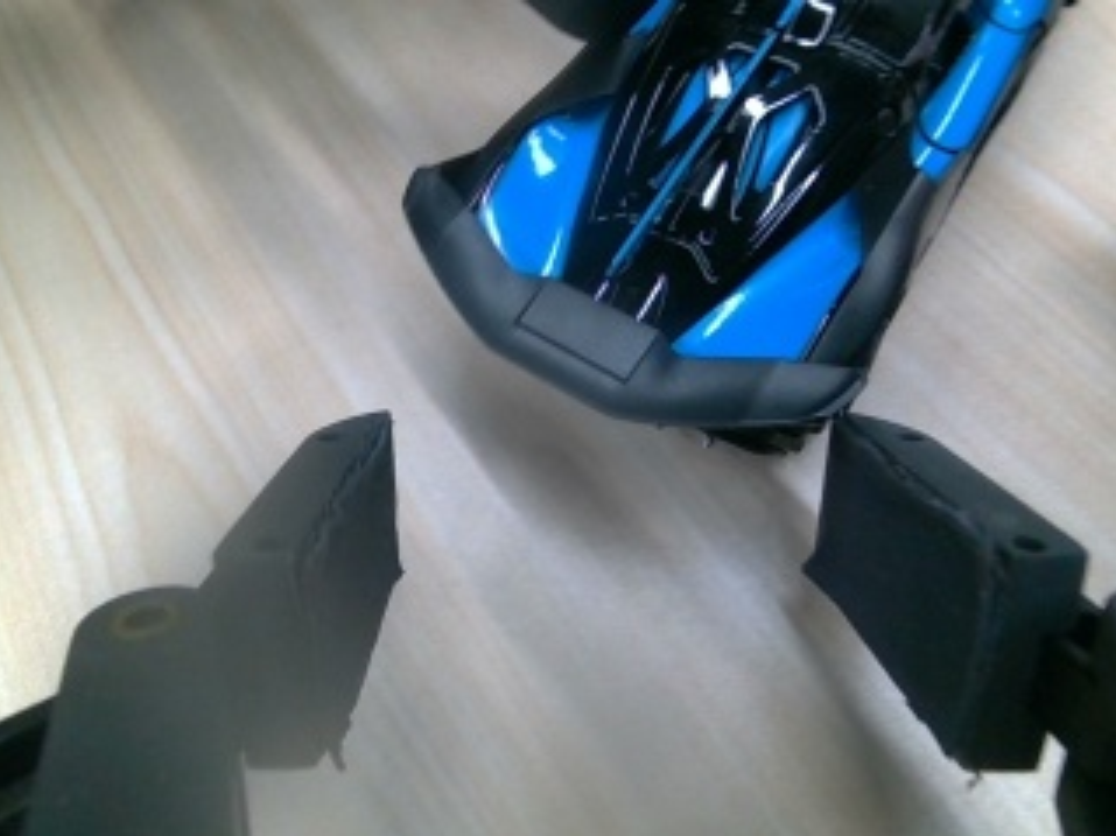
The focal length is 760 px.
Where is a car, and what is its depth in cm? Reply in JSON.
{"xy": [673, 236], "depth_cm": 10.6}
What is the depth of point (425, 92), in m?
0.162
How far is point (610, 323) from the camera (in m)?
0.100
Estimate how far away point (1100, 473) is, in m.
0.114
